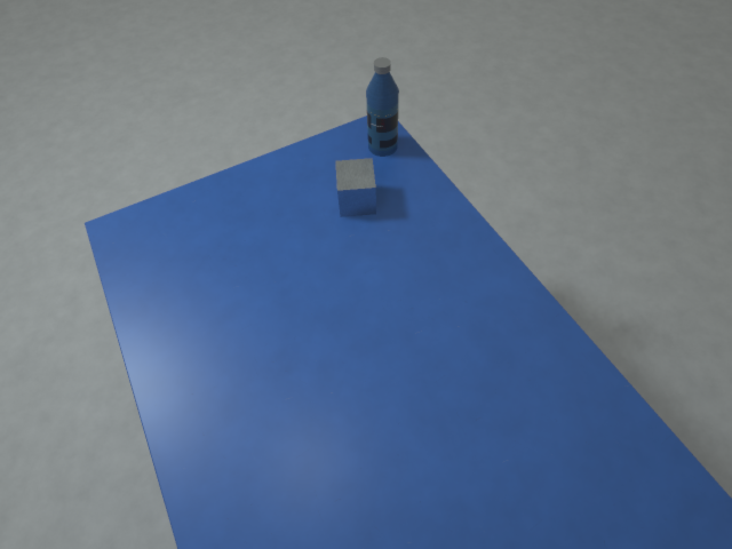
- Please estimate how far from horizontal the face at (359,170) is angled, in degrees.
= 0
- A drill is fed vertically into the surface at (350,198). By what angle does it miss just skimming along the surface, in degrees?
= 0
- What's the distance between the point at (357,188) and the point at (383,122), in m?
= 0.161
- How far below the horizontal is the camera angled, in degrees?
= 56
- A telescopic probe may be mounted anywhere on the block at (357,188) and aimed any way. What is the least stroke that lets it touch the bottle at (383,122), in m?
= 0.081
